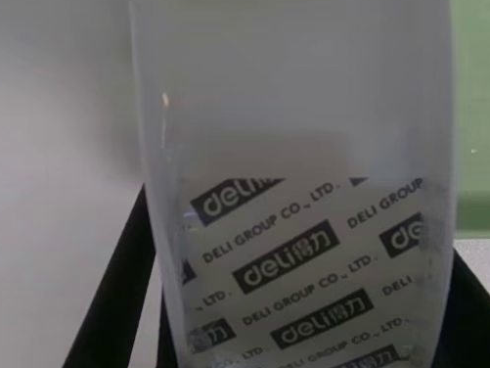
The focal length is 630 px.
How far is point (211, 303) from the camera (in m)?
0.080
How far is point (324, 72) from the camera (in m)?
0.077
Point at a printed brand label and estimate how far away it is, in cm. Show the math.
Position in the image: (353, 302)
Opposite edges: (275, 342), (369, 297)
Size in pixels = sqrt((369 - 275)^2 + (342 - 297)^2) = 104 px
True size: about 1.3 cm
Distance from the camera = focal length * true size / size in pixels = 630 * 1.3 / 104 = 7.9 cm
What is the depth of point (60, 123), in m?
0.182
